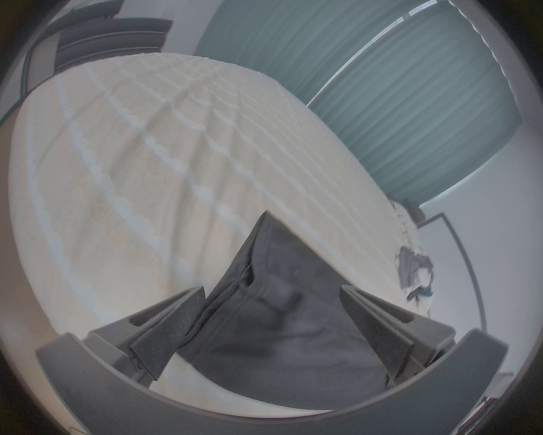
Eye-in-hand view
<question>nearer the camera? the surface at 356,297 or the surface at 268,221</question>
<answer>Closer: the surface at 356,297</answer>
<question>Which one's further back, the surface at 273,107 or the surface at 338,251?</question>
<answer>The surface at 273,107.</answer>
<question>please estimate depth for the surface at 336,165</question>
<answer>Roughly 51.7 centimeters.</answer>
<question>Please report the distance between the lens and the surface at 264,191.</question>
<answer>21.4 centimeters from the camera.</answer>
